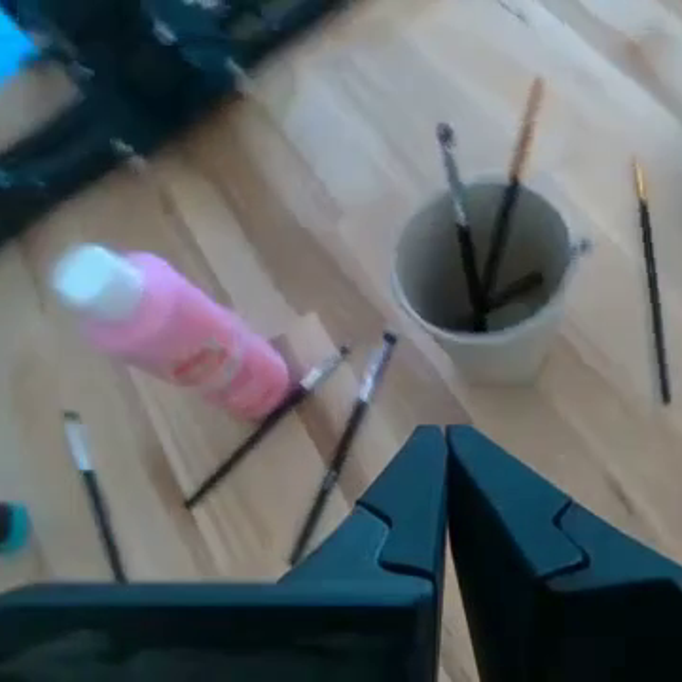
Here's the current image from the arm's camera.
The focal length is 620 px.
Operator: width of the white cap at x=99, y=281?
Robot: 36 mm
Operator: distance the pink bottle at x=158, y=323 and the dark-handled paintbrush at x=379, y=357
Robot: 148 mm
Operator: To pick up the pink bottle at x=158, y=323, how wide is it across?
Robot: 44 mm
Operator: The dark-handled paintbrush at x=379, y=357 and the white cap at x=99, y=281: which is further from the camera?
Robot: the dark-handled paintbrush
